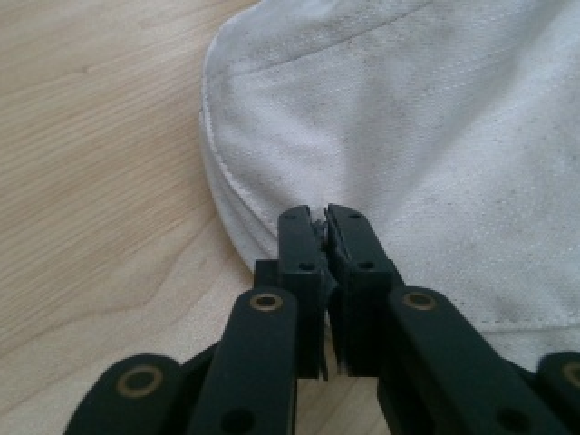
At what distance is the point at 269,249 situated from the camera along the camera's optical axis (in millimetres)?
108

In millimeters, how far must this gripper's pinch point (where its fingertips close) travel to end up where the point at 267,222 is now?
13

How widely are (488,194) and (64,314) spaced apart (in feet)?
0.46

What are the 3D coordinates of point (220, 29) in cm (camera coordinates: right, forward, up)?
(-3.0, 16.5, 7.9)

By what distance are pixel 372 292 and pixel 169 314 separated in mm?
66

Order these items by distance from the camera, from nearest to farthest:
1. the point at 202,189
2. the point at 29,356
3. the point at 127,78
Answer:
the point at 29,356 → the point at 202,189 → the point at 127,78

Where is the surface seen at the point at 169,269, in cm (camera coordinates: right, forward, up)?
(-3.8, 12.2, -1.6)

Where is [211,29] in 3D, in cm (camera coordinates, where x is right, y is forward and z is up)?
(-3.6, 17.9, 8.6)

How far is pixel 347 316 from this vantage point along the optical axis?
0.257ft

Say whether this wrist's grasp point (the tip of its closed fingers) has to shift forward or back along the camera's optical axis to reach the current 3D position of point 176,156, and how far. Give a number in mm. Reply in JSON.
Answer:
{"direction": "forward", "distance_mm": 31}

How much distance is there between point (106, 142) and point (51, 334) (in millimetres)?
69

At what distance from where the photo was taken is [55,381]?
10.2cm

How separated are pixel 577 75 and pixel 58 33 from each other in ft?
0.72

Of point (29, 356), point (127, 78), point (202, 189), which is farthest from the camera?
point (127, 78)

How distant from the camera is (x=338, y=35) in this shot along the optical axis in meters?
0.17

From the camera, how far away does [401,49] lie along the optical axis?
0.539 feet

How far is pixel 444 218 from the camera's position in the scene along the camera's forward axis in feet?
0.42

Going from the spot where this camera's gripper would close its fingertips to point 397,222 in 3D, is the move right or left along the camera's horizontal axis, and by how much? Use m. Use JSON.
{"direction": "right", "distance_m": 0.028}

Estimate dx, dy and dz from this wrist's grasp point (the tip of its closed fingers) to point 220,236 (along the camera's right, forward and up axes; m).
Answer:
(-0.028, 0.013, -0.004)

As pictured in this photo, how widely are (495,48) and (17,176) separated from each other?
0.629 feet

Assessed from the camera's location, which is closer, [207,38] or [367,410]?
[367,410]

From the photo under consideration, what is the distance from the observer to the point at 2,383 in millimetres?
100

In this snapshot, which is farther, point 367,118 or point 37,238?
point 367,118

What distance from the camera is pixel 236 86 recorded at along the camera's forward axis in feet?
0.50

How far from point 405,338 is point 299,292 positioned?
0.071ft

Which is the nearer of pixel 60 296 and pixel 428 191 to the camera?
pixel 60 296

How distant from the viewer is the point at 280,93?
0.507 feet
